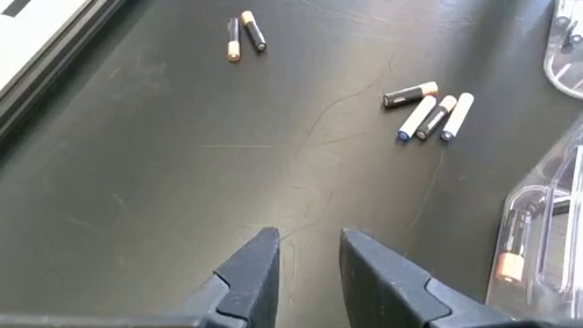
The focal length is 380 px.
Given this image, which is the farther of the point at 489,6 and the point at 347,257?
the point at 489,6

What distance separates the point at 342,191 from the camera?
0.281m

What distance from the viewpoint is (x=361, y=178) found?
28.5 cm

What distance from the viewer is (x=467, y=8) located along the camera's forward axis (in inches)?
14.37

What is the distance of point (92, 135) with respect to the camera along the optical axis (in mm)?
309

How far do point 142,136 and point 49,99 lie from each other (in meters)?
0.101

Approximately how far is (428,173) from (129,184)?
0.229 m

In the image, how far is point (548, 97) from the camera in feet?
1.040

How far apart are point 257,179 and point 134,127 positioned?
0.117 m

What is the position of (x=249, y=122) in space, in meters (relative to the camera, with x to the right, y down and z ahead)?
(-0.035, -0.034, 0.310)

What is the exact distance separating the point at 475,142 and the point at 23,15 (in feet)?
6.310

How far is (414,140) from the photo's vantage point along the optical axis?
299mm

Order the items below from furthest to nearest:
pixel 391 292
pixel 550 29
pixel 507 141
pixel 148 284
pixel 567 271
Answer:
1. pixel 550 29
2. pixel 507 141
3. pixel 148 284
4. pixel 567 271
5. pixel 391 292

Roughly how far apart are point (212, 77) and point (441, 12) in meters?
0.222

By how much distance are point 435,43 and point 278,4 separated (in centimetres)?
15.1

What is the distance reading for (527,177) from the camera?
0.275 m

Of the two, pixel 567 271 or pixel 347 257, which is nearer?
pixel 347 257

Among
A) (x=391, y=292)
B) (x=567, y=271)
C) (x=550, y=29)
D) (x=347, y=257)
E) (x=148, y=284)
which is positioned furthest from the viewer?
(x=550, y=29)

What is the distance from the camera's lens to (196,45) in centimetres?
35.0

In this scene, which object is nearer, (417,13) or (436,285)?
(436,285)

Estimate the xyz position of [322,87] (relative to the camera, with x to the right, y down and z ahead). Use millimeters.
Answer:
(26, -64, 324)

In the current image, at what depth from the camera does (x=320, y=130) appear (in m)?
0.305

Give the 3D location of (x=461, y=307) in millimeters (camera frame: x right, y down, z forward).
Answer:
(28, 24, 62)
